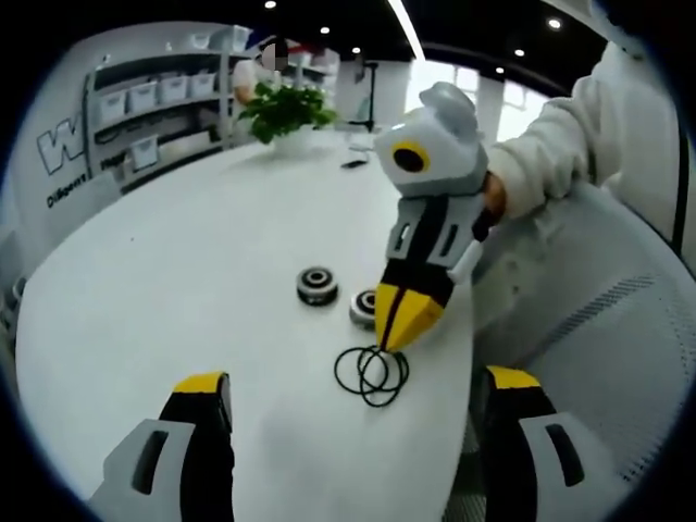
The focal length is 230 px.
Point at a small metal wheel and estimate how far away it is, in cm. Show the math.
Location: (318, 287)
Edge pixels: (297, 286), (337, 286)
Size in the image = 337 - 297 = 40 px
Physical size: about 4.0 cm
Distance = focal length * physical size / size in the image = 230 * 4.0 / 40 = 23.0 cm
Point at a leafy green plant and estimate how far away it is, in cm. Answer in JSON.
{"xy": [286, 109], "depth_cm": 62.5}
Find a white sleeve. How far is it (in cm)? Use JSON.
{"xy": [535, 163], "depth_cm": 17.5}
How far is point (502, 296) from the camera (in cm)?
25.3
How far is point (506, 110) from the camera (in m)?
3.26
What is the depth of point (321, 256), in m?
0.29
